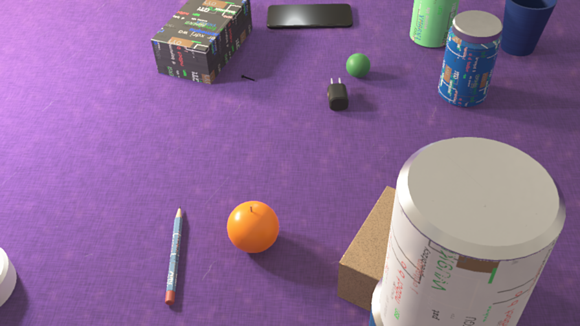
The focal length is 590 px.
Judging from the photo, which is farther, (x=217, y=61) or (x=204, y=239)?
(x=217, y=61)

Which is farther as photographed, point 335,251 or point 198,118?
point 198,118

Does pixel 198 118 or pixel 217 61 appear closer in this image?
pixel 198 118

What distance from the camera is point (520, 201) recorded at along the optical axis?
10.15 inches

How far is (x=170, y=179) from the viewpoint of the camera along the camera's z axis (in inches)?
32.56

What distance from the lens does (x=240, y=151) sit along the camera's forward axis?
0.864 metres

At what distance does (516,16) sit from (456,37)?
0.574 ft

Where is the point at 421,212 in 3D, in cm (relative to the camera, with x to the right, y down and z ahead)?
(5.7, 2.1, 25.5)

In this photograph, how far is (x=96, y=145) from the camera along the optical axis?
0.881 meters

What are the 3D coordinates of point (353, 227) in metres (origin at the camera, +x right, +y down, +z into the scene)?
(0.081, 0.083, 0.758)

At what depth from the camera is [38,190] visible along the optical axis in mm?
819

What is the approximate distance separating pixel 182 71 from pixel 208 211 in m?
0.301

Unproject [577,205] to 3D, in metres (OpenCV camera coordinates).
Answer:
(0.377, 0.056, 0.773)

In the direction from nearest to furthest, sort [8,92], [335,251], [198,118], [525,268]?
1. [525,268]
2. [335,251]
3. [198,118]
4. [8,92]

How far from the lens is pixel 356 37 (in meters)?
1.065

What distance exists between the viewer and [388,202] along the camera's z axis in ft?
2.287

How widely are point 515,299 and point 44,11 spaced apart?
1123 millimetres

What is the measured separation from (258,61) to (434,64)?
30.0cm

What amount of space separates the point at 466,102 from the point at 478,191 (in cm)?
67.7

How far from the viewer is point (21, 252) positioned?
0.744m

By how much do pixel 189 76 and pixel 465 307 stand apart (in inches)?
30.86

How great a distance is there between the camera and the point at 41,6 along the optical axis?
1173 millimetres

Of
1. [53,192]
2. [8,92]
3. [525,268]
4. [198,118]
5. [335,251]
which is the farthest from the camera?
[8,92]
